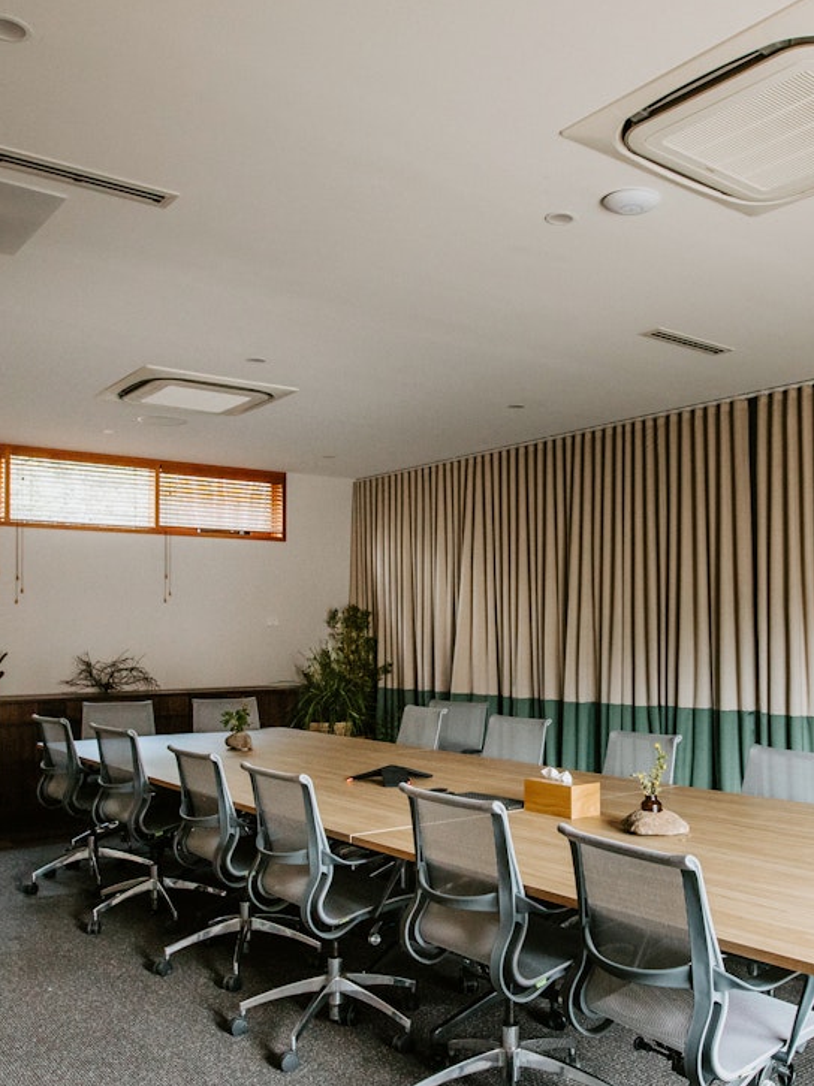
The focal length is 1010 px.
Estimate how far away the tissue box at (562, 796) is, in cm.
377.9
